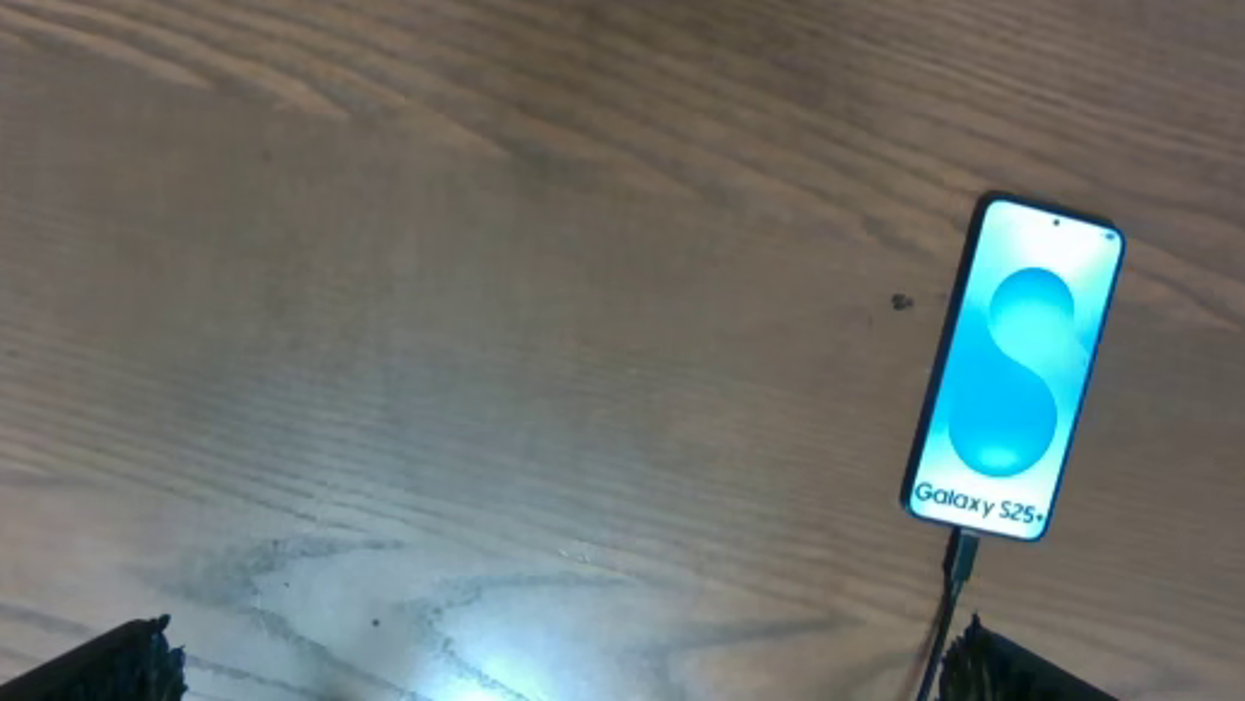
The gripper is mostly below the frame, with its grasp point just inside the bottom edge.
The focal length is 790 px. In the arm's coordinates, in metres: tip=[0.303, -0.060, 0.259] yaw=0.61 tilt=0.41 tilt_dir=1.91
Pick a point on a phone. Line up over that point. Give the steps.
Phone: pixel (1036, 273)
Going straight down, the gripper lands at: (492, 429)
Offset right in the picture ≈ 0.258 m
Offset up in the picture ≈ 0.078 m
Picture right, in the arm's axes = (cos(yaw), sin(yaw)) = (cos(0.61), sin(0.61)) = (0.820, 0.573)
Picture up, in the arm's axes = (-sin(yaw), cos(yaw)) = (-0.573, 0.820)
Move = offset right × picture right + offset up × picture up = 0.258 × (0.820, 0.573) + 0.078 × (-0.573, 0.820) = (0.167, 0.212) m
Target = tip + move = (0.303, -0.060) + (0.167, 0.212) = (0.470, 0.152) m
Length of the move = √(0.167² + 0.212²) = 0.270 m
Lined up before moving (within 0.02 m)? 0.270 ≥ 0.02, so no
